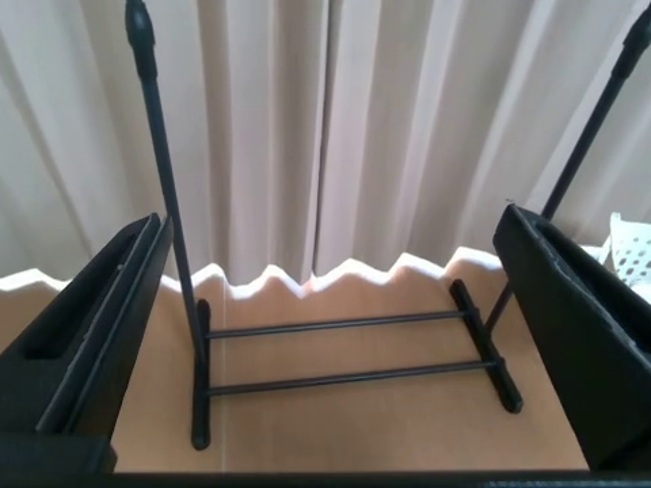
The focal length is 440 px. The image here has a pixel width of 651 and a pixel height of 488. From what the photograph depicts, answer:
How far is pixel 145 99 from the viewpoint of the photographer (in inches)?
24.49

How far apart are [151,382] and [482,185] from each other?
3.342 feet

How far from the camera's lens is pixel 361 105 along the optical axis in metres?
1.017

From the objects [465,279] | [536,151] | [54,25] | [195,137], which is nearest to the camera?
[54,25]

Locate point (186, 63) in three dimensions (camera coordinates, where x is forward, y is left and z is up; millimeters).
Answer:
(891, 284, 370)

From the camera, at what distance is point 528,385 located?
116.8cm

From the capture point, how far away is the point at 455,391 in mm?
1140

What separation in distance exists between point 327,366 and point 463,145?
0.666 meters

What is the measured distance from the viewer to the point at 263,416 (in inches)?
41.58

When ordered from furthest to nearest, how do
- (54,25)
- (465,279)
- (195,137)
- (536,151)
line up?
(465,279), (536,151), (195,137), (54,25)

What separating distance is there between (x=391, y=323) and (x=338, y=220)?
13.12 inches

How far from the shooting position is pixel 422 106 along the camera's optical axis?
41.08 inches

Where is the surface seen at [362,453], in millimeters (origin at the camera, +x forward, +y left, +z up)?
(1013, -85, -478)

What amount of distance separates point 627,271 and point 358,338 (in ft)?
2.428

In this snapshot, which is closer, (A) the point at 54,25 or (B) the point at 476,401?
(A) the point at 54,25

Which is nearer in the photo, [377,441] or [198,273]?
[377,441]

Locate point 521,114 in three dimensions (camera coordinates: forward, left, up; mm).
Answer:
(1145, -494, 327)

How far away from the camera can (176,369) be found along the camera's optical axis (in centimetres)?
112.9

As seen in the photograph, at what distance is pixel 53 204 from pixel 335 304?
2.659 feet

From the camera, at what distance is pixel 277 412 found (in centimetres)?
106.7

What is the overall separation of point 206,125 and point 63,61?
0.306 metres

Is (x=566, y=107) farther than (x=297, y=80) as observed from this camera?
Yes

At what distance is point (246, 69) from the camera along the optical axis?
2.987 ft
